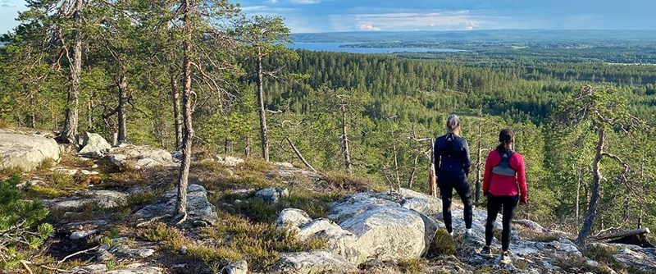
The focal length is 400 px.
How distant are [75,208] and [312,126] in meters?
36.6

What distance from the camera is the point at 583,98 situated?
1256cm

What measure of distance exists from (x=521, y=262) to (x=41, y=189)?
1191 centimetres

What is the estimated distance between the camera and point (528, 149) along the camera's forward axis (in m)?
48.0

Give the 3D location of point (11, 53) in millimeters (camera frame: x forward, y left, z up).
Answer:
(16641, 13158, 3455)

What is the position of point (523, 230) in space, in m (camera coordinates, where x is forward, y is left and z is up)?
(11.16, -5.44, -2.61)

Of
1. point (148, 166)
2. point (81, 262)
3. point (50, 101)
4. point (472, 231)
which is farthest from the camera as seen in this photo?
point (50, 101)

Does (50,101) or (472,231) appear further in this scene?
(50,101)

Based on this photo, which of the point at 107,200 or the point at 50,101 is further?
the point at 50,101

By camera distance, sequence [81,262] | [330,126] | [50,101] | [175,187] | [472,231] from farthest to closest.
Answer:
1. [330,126]
2. [50,101]
3. [175,187]
4. [472,231]
5. [81,262]

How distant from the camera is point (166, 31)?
7133 millimetres

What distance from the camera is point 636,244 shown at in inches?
441

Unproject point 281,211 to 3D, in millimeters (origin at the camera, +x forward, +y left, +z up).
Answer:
(8844, 1022, -1637)

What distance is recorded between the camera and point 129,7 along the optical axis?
1587 cm

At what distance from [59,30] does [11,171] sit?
6.52 meters

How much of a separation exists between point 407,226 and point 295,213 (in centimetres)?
232

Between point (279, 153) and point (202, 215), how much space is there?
3131 cm

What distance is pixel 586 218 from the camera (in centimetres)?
1201

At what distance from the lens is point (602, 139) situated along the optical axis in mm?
12781

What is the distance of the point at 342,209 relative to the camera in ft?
32.3

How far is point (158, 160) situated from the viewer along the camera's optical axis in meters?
14.9

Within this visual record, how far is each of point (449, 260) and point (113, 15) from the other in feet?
51.1

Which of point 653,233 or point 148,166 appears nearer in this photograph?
point 148,166
